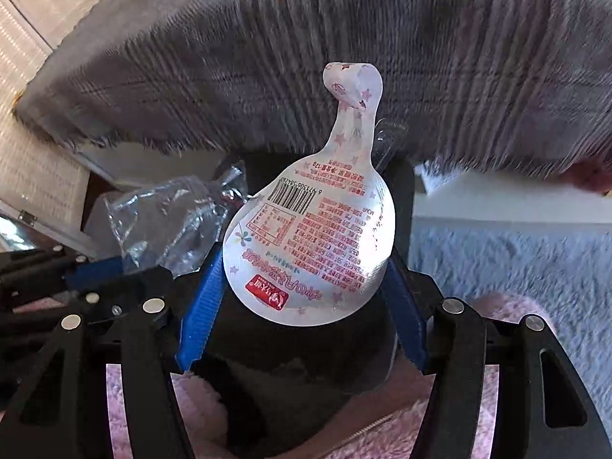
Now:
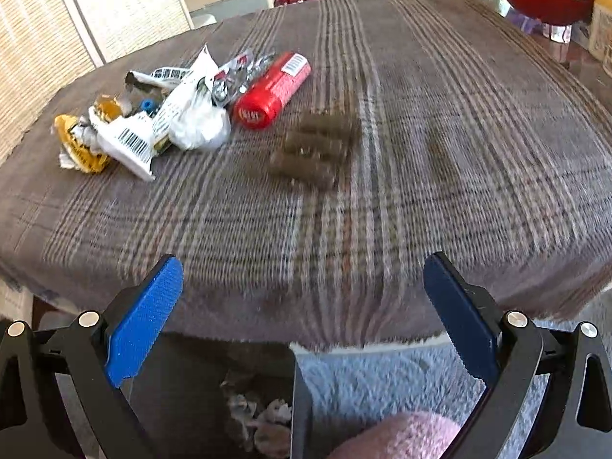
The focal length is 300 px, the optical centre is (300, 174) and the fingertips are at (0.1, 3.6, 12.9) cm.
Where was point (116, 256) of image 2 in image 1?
out of view
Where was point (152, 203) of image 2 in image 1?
out of view
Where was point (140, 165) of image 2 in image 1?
out of view
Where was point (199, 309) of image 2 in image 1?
[333, 50]
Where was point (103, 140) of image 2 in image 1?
out of view
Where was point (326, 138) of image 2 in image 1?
out of view
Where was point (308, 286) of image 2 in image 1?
out of view
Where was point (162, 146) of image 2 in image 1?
out of view
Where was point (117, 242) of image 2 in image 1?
out of view
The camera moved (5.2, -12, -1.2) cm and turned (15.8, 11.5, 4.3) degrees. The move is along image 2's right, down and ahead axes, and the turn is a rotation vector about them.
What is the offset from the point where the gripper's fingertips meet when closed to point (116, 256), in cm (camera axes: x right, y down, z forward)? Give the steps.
Match in image 1: out of view, so can't triangulate
Estimated depth ≈ 17.9 cm
Right of the camera ≈ -13.1 cm
Down from the camera ≈ 5.9 cm
From the fingertips = (right, down, depth) − fingertips = (-13.1, 5.9, 17.9) − (0.1, 3.6, 12.9) = (-13.2, 2.3, 5.0) cm
Between the fingers? no
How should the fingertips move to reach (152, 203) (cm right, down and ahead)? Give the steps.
Match in image 1: out of view, so can't triangulate
Estimated depth ≈ 20.9 cm
Right of the camera ≈ -11.3 cm
Down from the camera ≈ 2.2 cm
From the fingertips = (right, down, depth) − fingertips = (-11.3, 2.2, 20.9) − (0.1, 3.6, 12.9) = (-11.4, -1.4, 8.0) cm
Between the fingers? no
